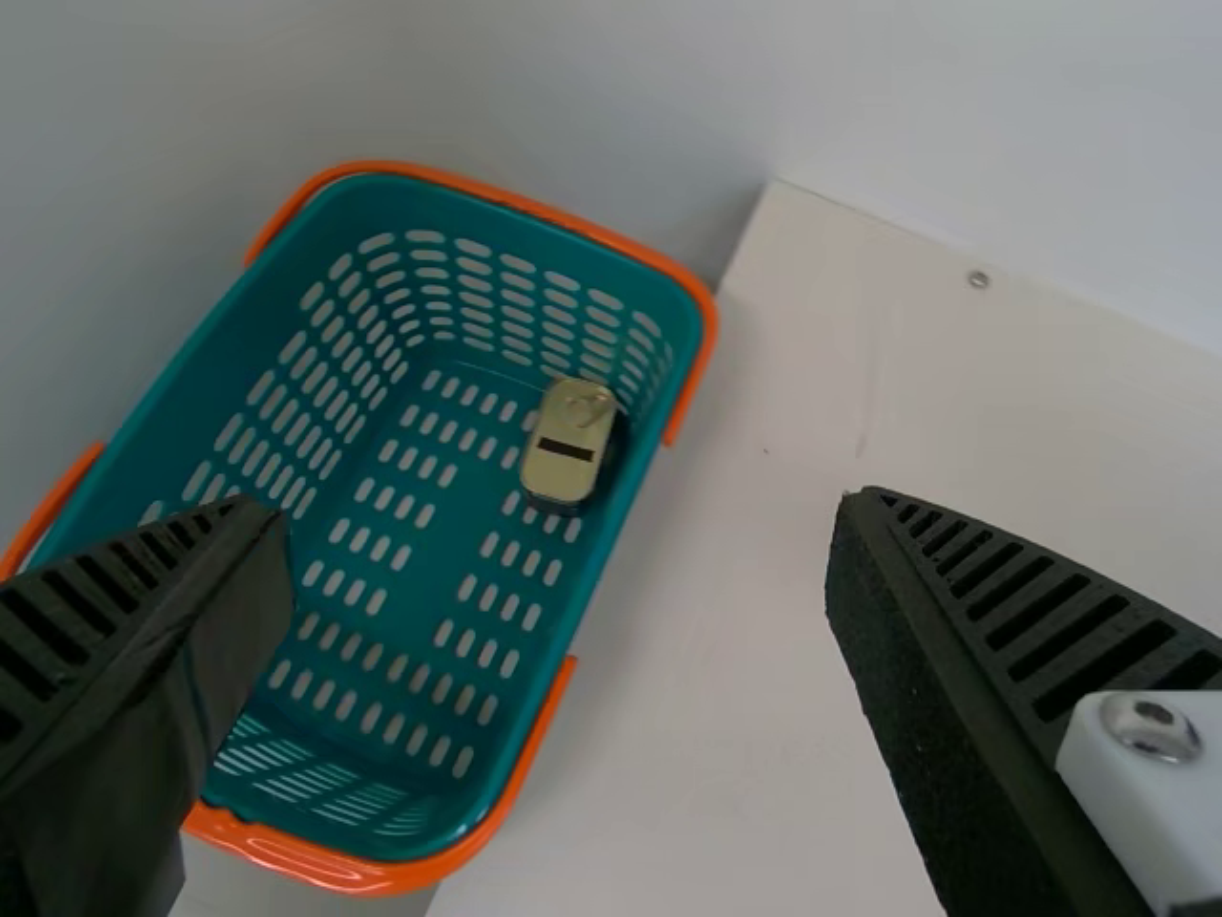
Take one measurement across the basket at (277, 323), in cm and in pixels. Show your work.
Actual size ~ 24.9 cm
Opposite edges: (130, 414), (583, 612)
Size in pixels = sqrt((583 - 130)**2 + (612 - 414)**2) = 494 px
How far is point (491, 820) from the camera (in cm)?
31.3
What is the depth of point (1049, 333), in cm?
53.1
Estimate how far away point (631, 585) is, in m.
0.435
